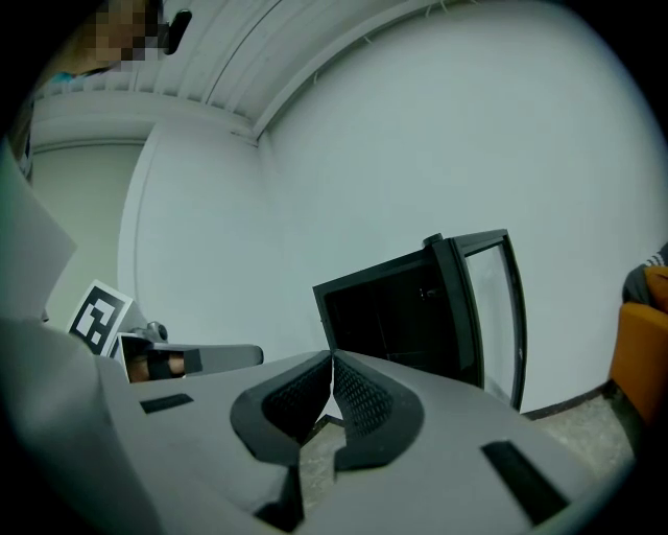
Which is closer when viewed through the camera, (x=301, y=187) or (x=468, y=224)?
(x=468, y=224)

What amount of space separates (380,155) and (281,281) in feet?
3.247

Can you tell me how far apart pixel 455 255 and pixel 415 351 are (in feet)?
1.737

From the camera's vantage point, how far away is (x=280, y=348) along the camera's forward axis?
91.8 centimetres

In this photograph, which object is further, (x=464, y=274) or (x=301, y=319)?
(x=301, y=319)

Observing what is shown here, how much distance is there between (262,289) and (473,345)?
3.386ft

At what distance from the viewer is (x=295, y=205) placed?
1054 millimetres

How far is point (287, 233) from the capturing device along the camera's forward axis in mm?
1120

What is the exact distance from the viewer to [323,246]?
0.941m

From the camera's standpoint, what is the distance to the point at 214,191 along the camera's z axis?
86.2 cm

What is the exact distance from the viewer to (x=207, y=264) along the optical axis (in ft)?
2.441

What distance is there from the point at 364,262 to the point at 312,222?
43.7 centimetres

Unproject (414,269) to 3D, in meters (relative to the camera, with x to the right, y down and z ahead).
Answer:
(0.176, -0.001, 0.322)

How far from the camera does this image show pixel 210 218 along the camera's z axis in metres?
0.811

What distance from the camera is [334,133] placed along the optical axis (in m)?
0.826

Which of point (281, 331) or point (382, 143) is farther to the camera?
point (281, 331)

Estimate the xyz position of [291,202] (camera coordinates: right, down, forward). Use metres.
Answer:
(-0.311, -0.493, 1.077)
